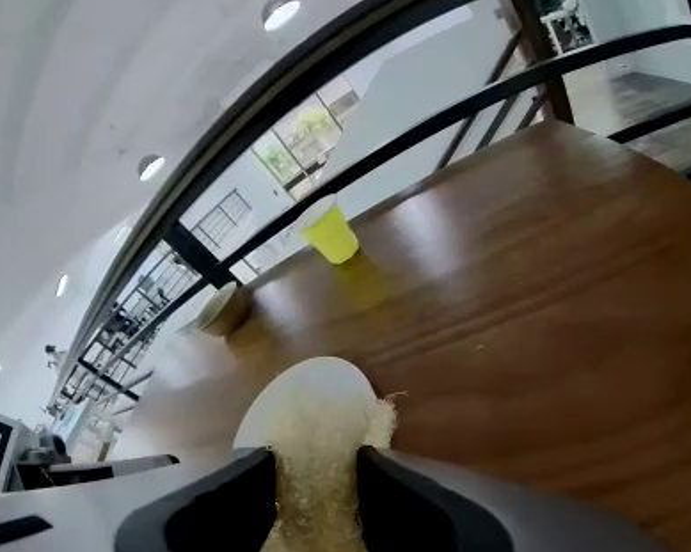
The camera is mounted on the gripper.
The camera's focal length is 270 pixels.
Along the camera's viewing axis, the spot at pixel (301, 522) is 0.077 m out.
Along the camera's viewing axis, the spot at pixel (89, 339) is 0.936 m out.
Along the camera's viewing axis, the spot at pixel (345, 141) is 1.819 m out.
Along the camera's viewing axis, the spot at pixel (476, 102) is 0.435 m out.
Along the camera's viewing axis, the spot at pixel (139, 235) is 0.594 m out.
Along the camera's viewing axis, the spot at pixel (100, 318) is 0.821 m out.
